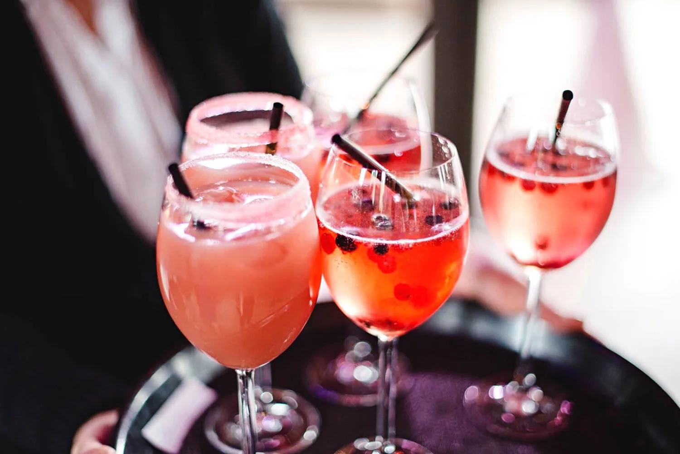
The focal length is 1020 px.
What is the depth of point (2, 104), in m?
0.759
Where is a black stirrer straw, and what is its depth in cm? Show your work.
Location: (415, 47)
Endpoints: (344, 132), (434, 22)
Apparent size = √((434 - 344)² + (132 - 22)²) = 142 px
Physical size ≈ 8.6 cm
Depth = focal length · physical size / apparent size = 1020 · 8.6 / 142 = 61.8 cm
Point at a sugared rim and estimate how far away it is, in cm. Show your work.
Location: (250, 209)
Endpoints: (165, 192), (309, 193)
Apparent size = √((309 - 165)² + (193 - 192)²) = 144 px
Physical size ≈ 6.9 cm
Depth = focal length · physical size / apparent size = 1020 · 6.9 / 144 = 48.9 cm
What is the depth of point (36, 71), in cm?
76.1
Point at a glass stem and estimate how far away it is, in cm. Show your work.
Location: (530, 320)
Endpoints: (520, 381), (536, 268)
Apparent size = √((536 - 520)² + (381 - 268)²) = 114 px
Physical size ≈ 7.0 cm
Depth = focal length · physical size / apparent size = 1020 · 7.0 / 114 = 62.6 cm
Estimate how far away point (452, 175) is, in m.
0.527
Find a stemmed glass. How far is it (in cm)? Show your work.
Location: (542, 233)
Endpoints: (512, 437), (567, 91)
Apparent size = √((567 - 512)² + (437 - 91)²) = 350 px
Physical size ≈ 20.3 cm
Depth = focal length · physical size / apparent size = 1020 · 20.3 / 350 = 59.2 cm
